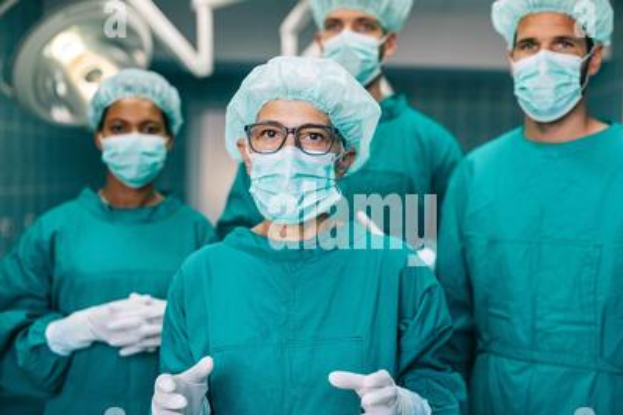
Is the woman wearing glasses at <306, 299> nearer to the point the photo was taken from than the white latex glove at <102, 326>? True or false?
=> True.
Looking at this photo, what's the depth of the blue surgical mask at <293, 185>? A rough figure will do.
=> 168 centimeters.
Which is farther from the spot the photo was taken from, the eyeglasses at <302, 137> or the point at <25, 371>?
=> The point at <25, 371>.
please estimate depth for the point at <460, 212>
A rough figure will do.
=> 209 centimeters.
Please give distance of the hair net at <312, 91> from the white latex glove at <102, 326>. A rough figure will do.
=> 59 centimeters.
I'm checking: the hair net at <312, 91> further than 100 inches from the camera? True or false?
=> False.
